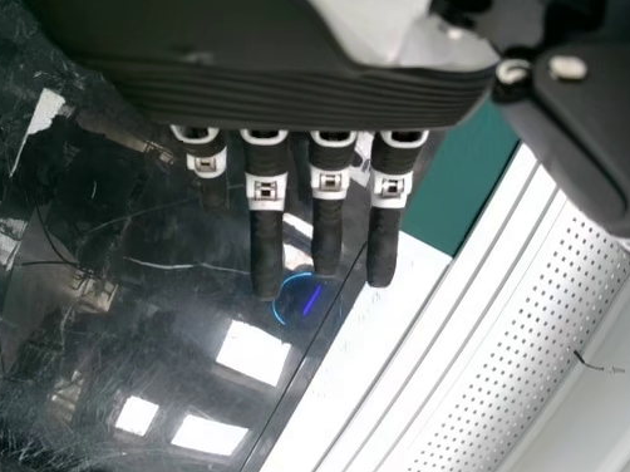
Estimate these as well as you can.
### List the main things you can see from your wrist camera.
Robot fingers, glossy dark surface, white perforated strip, green area

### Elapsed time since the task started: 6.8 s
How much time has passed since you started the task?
6.8 seconds have passed since I started the task.

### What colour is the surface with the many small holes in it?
The surface with the small holes is white.

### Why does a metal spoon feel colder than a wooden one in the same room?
Metal conducts heat away from the skin faster than wood does, so it feels colder.

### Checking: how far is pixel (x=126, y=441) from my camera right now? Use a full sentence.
From where the picture was taken, pixel (x=126, y=441) is about 25.6 cm away.

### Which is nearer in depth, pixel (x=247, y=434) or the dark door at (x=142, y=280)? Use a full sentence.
Comparing pixel (x=247, y=434) with the dark door at (x=142, y=280), the nearer to the camera is the dark door at (x=142, y=280).

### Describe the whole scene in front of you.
My black and white robotic fingers reach over a scratched, glossy dark surface that shows bright reflections. A curved light blue line and a short darker blue line glow near the fingertips. To the right are a green area, long pale strips and a white section full of small holes.

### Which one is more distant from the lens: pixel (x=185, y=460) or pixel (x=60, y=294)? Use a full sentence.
Of pixel (x=185, y=460) and pixel (x=60, y=294), the more remote from the camera is pixel (x=185, y=460).

